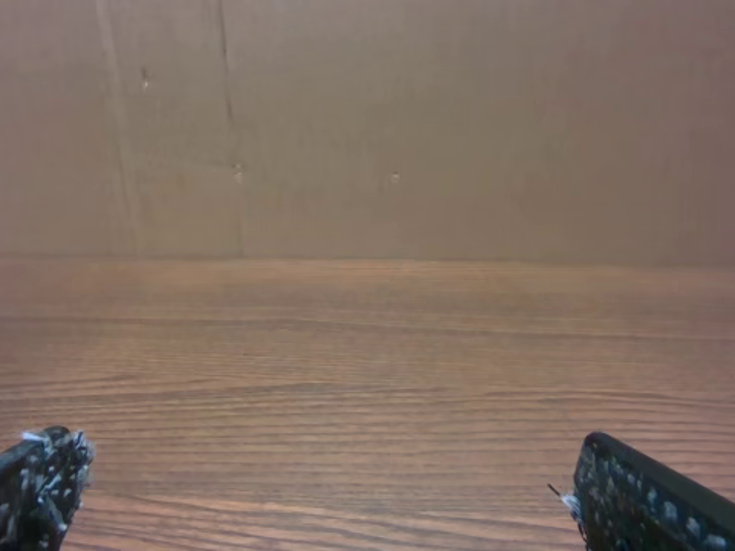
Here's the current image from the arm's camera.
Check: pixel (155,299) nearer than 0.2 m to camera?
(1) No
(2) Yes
(1) No
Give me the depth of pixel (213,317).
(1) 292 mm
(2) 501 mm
(2) 501 mm
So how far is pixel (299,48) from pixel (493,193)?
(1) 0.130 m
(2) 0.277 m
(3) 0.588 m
(2) 0.277 m
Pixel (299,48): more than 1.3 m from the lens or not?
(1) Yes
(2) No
(2) No
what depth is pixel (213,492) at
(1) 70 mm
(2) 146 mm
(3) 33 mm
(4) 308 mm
(4) 308 mm
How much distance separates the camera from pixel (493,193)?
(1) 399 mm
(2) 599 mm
(2) 599 mm
